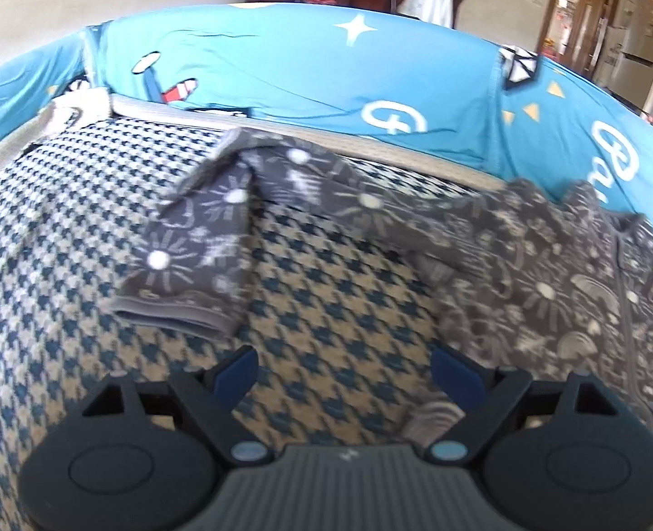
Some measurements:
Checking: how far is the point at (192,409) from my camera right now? Somewhere near 7.0 centimeters.
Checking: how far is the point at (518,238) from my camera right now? Somewhere near 25.7 centimeters.
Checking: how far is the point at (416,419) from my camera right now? Somewhere near 15.6 centimeters.
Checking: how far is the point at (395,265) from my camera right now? Somewhere near 26.6 centimeters.
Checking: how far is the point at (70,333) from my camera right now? Somewhere near 19.3 centimeters.
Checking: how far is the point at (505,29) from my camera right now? Somewhere near 272.7 centimeters.
